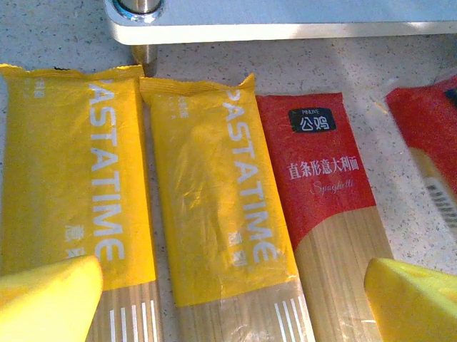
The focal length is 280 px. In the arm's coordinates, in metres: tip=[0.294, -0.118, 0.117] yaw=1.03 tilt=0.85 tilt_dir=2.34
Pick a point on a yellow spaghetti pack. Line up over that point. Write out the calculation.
Yellow spaghetti pack: pixel (238, 292)
Going straight down, the gripper lands at: (193, 269)
Gap right in the picture ≈ 0.028 m
Gap up in the picture ≈ -0.014 m
Picture right, in the arm's axes = (cos(yaw), sin(yaw)) = (cos(1.03), sin(1.03)) = (0.515, 0.857)
Picture up, in the arm's axes = (-sin(yaw), cos(yaw)) = (-0.857, 0.515)
Move = gap right * picture right + gap up * picture up = 0.028 * (0.515, 0.857) + (-0.014) * (-0.857, 0.515) = (0.026, 0.017) m
Goal = tip + move = (0.294, -0.118) + (0.026, 0.017) = (0.320, -0.101) m
Length of the move = sqrt(0.026^2 + 0.017^2) = 0.031 m
Lined up before moving (within 0.02 m)? 0.031 >= 0.02, so no
